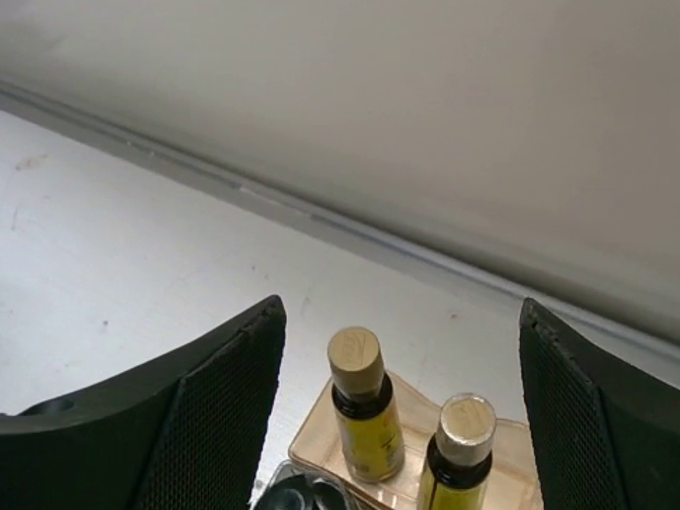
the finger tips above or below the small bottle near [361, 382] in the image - above
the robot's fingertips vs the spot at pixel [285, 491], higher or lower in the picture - higher
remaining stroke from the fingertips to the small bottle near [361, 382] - 1.9 inches
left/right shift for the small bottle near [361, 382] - left: 1.1 inches
